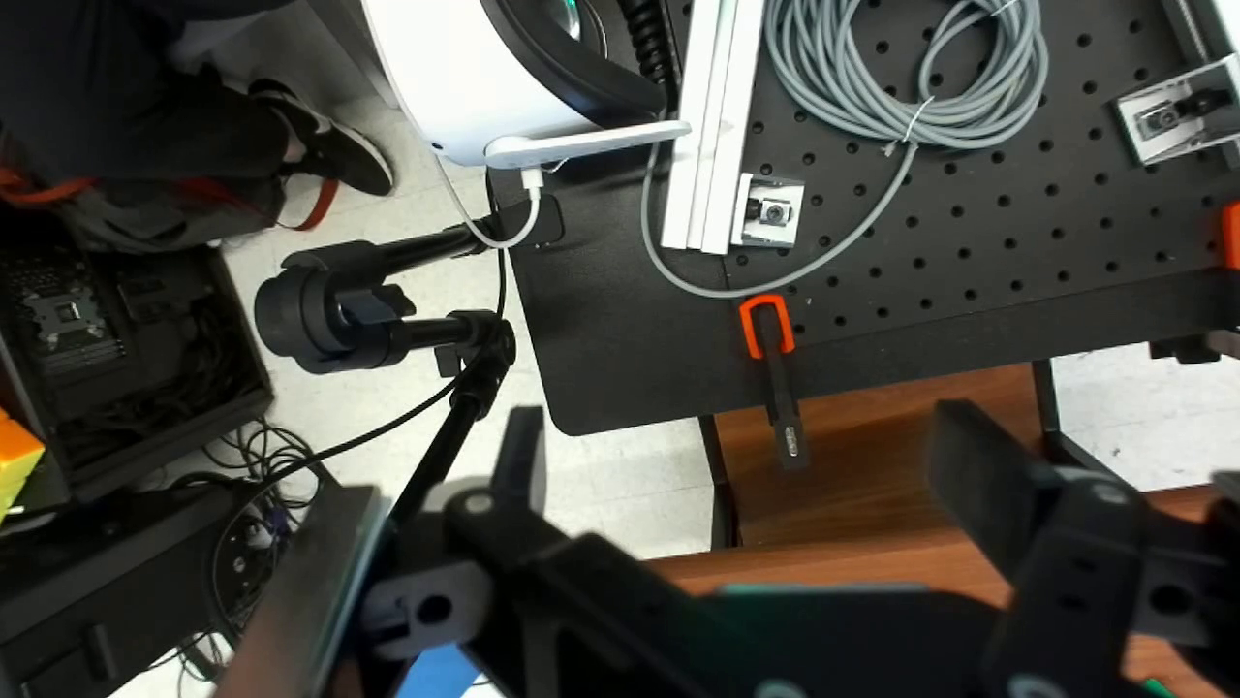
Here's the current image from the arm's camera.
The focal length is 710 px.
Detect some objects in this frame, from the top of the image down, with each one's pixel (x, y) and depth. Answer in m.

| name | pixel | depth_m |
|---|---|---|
| coiled gray cable | [811, 47] | 0.405 |
| white VR headset | [492, 83] | 0.313 |
| black sneaker | [334, 150] | 1.147 |
| silver metal bracket | [766, 212] | 0.436 |
| black tripod stand | [332, 308] | 0.266 |
| orange and black clamp | [768, 333] | 0.447 |
| black computer case | [123, 366] | 1.094 |

